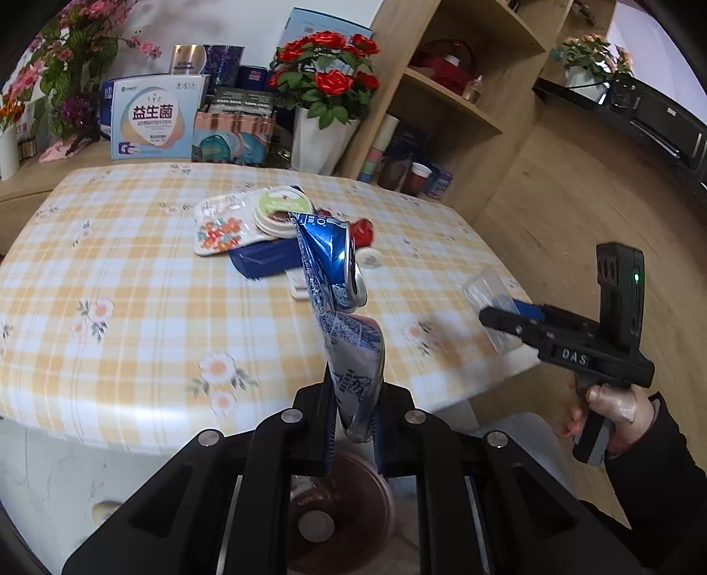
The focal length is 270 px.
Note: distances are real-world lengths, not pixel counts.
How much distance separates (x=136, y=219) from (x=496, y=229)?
1036mm

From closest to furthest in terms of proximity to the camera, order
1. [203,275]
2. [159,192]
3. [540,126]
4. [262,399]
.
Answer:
[262,399] → [203,275] → [159,192] → [540,126]

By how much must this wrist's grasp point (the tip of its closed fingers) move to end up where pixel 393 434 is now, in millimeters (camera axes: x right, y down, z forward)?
(12, 6, -59)

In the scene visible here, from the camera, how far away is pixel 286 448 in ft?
0.208

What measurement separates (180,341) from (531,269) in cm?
92.2

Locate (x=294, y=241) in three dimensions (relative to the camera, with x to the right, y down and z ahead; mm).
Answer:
(-73, -66, 336)

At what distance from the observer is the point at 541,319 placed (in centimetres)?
23.2

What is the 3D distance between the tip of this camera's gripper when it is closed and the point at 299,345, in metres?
0.186

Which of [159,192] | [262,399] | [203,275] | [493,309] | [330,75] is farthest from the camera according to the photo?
[330,75]

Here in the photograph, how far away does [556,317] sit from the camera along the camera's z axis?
22.0 cm

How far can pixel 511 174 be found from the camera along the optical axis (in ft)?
2.570

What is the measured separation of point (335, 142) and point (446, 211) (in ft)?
1.411

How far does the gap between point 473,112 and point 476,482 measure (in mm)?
880

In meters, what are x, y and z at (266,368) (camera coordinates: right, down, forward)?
(-0.090, 0.079, 0.270)

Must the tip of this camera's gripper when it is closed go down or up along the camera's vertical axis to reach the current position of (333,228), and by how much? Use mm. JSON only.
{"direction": "up", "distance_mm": 55}

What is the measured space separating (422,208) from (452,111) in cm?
51.1

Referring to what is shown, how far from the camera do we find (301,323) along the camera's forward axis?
0.327m

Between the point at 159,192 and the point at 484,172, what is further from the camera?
the point at 484,172

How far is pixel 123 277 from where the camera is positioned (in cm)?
26.1

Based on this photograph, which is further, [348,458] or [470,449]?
[348,458]

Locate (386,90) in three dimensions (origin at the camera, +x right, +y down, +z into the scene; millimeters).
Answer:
(86, -500, 529)

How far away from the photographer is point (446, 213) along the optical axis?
0.819m

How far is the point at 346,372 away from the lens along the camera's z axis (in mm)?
79

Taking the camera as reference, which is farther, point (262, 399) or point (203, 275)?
point (203, 275)

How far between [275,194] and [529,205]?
81.0 cm

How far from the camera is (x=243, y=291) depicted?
1.073 ft

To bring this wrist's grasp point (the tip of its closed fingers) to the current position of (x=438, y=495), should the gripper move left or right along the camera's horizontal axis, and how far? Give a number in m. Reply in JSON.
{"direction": "right", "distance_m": 0.019}
